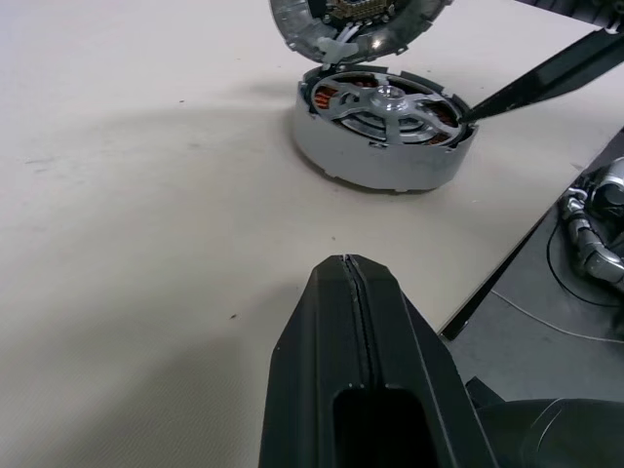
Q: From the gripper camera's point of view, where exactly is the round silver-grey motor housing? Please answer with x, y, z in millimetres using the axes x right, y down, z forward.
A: [31, -48, 177]
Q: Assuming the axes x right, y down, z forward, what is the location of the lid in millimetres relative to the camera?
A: [9, -100, 187]
